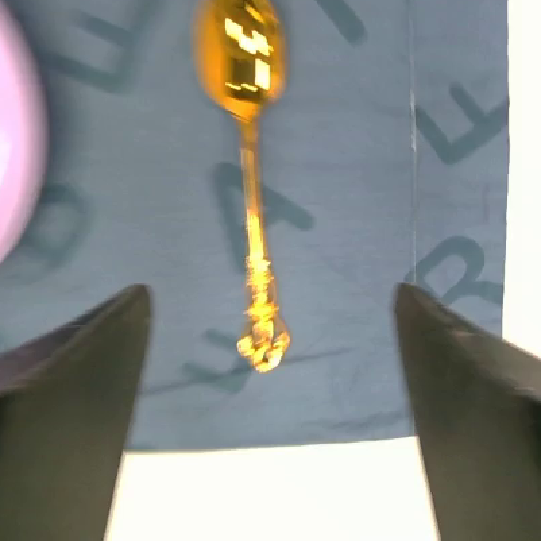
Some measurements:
**The shiny gold metal spoon: nearer than 30 centimetres to the end effector's fingertips? (yes/no)**
yes

